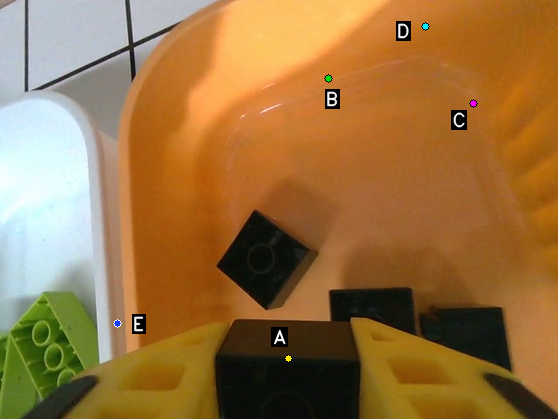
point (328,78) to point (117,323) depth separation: 5.2 cm
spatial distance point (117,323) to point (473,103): 17.4 cm
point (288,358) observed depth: 6.9 cm
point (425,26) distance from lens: 14.6 cm
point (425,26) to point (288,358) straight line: 14.6 cm
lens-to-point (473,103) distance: 15.5 cm
